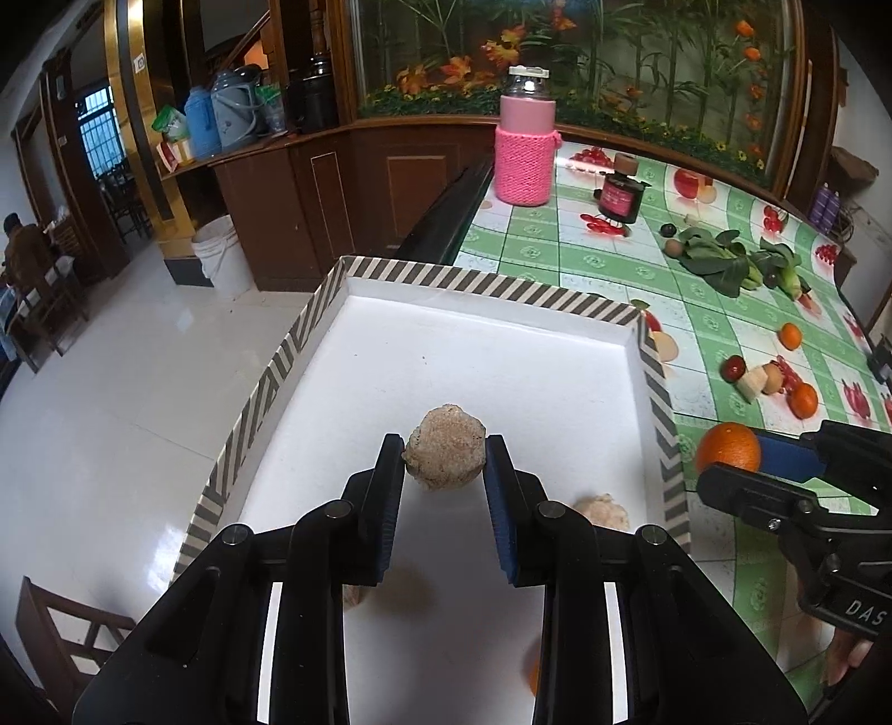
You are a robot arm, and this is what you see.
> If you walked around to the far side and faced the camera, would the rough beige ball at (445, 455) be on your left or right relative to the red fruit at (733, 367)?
Right
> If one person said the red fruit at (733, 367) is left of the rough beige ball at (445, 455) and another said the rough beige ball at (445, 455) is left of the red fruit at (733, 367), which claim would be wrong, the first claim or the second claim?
The first claim
